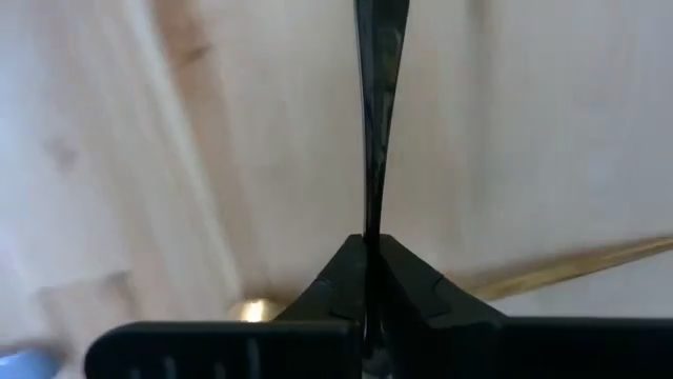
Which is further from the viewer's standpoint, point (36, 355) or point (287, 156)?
point (36, 355)

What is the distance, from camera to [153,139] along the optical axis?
125mm

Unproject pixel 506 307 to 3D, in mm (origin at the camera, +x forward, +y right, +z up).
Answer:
(136, 67, -46)

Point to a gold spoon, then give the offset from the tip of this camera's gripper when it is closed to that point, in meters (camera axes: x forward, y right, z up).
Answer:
[568, 267], offset (0.022, 0.079, -0.010)

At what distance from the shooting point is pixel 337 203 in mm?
128

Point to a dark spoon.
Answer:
(378, 96)

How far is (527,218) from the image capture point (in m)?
0.127

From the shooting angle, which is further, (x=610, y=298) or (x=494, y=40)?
(x=610, y=298)

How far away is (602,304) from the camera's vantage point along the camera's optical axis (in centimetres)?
13.4

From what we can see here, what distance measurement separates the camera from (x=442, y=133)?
0.395 ft

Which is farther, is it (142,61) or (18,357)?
(18,357)

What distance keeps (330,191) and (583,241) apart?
9.8 cm

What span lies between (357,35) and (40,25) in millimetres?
109

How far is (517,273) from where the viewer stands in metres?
0.132

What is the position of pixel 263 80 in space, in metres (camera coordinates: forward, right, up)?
(0.118, -0.026, 0.039)

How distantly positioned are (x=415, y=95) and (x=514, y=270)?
7.8 cm

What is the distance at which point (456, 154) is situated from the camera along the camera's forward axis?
4.81 inches

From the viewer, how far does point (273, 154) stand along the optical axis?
0.409ft

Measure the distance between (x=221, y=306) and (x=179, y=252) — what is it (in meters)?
0.029
